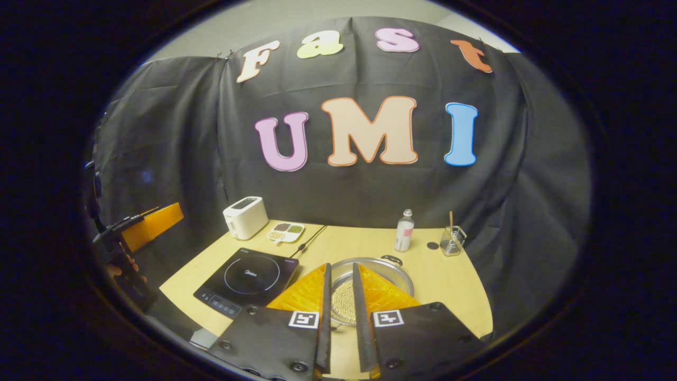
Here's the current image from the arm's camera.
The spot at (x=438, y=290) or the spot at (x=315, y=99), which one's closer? The spot at (x=438, y=290).
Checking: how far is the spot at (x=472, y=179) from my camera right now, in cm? 63.3 centimetres.
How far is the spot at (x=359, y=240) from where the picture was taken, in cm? 70.6 centimetres.
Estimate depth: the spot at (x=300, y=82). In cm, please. 58.9 centimetres.
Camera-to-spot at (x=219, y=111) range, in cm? 65.5 centimetres.
